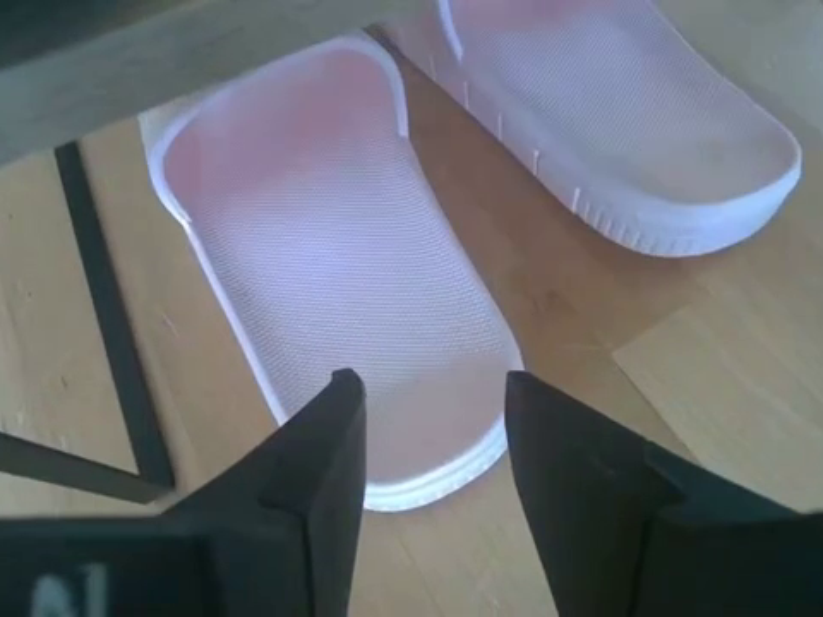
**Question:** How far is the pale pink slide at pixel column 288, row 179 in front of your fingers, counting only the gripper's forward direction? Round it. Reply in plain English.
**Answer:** For the fingertips to be even with the pale pink slide at pixel column 288, row 179, the arm must advance 12 centimetres.

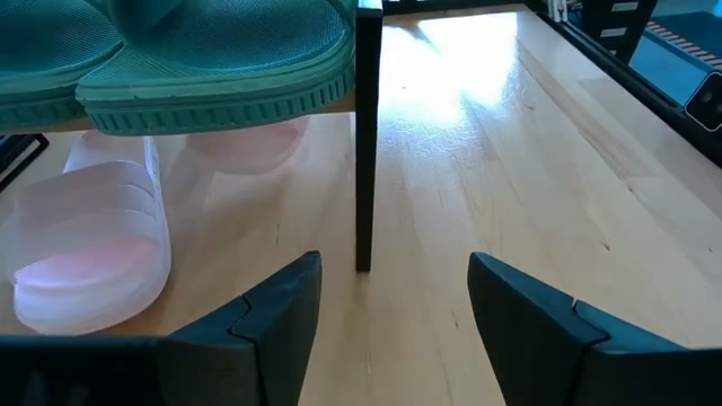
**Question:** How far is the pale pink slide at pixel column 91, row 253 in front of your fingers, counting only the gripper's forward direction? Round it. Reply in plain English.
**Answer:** For the fingertips to be even with the pale pink slide at pixel column 91, row 253, the arm must advance 14 centimetres.

